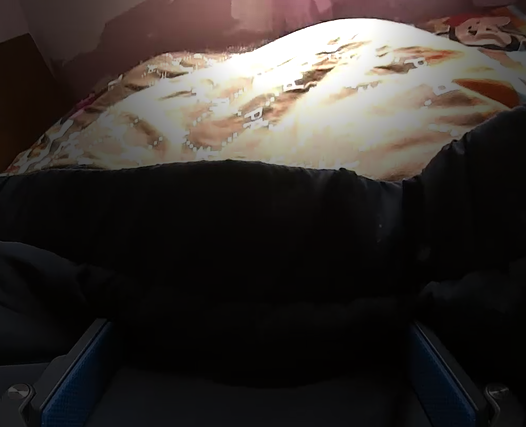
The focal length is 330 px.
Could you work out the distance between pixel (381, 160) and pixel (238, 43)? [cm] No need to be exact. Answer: 109
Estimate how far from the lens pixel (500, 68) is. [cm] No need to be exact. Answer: 27
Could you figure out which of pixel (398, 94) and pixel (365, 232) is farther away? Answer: pixel (398, 94)
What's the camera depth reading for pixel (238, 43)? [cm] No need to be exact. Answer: 109
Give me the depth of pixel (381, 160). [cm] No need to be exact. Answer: 20
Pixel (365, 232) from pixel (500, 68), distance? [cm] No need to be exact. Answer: 33
